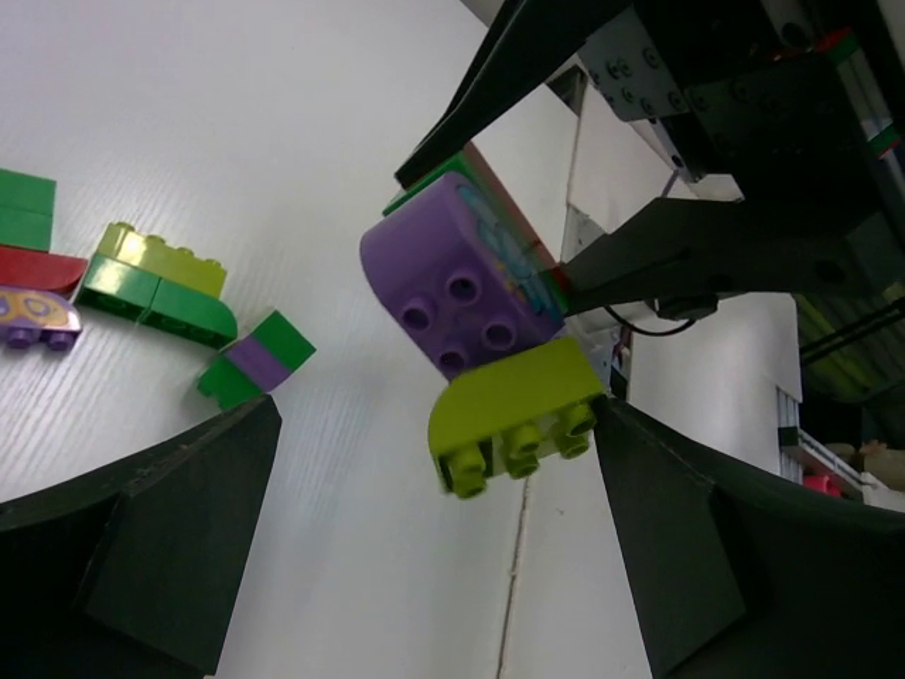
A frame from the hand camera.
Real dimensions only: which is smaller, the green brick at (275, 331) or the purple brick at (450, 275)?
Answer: green brick
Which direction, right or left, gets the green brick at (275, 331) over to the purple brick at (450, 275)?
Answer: right
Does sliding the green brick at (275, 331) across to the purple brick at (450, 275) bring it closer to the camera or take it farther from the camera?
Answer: closer
